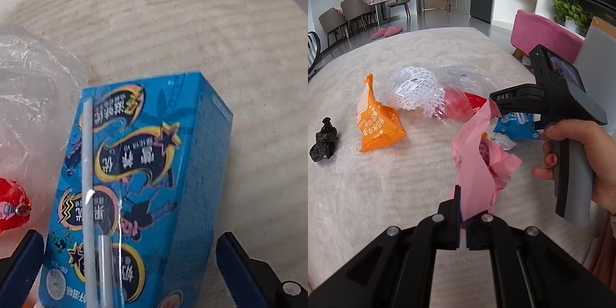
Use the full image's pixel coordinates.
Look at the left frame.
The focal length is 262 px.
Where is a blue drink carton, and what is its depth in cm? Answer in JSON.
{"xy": [131, 200], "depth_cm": 10.4}
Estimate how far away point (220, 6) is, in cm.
20.7
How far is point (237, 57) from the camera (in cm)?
18.6
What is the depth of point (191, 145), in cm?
9.8
